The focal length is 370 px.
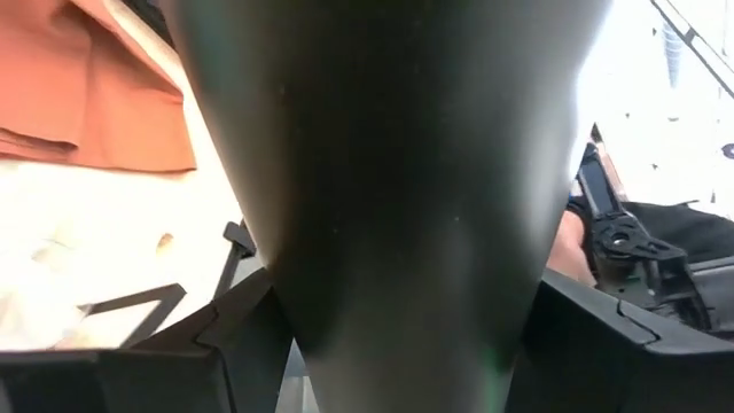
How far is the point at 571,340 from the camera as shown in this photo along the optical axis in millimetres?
77

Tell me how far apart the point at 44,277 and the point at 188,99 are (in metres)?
0.299

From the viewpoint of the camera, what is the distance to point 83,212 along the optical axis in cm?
36.8

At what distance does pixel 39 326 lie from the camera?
28.5cm

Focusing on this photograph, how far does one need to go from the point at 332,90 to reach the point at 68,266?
41.5 centimetres

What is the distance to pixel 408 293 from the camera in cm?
6.5

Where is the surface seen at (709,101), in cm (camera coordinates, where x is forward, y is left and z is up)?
(289.0, -266.6, 85.3)

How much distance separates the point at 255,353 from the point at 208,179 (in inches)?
18.95

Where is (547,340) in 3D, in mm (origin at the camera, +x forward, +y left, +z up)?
(84, -40, -29)

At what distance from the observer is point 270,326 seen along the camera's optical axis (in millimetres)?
83

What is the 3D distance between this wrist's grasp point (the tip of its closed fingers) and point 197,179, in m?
0.457

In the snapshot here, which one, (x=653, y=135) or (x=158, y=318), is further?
(x=653, y=135)

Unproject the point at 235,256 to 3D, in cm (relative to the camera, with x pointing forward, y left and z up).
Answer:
(51.1, 18.5, -6.4)

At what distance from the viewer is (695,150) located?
2.964m

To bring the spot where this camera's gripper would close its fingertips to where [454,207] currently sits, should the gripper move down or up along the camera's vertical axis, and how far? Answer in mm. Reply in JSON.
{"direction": "up", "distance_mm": 20}

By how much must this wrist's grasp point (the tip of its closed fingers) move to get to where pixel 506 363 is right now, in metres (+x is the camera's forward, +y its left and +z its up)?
(-0.025, -0.021, -0.016)

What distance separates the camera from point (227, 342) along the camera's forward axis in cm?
6.4

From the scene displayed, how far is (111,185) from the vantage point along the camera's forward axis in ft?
1.309

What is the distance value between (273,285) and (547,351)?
64mm

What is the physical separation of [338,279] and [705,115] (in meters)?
3.976

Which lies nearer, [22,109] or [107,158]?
[22,109]

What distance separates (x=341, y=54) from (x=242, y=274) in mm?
514

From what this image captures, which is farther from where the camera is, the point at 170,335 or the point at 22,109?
the point at 22,109

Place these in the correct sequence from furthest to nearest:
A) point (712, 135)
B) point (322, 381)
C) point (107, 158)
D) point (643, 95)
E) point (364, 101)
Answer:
point (643, 95) → point (712, 135) → point (107, 158) → point (322, 381) → point (364, 101)

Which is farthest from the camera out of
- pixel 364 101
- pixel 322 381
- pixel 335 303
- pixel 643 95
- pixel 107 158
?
pixel 643 95

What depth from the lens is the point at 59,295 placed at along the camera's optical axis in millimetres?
313

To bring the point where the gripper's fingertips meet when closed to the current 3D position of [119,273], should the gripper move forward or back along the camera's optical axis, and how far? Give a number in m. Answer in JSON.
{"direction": "forward", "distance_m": 0.271}
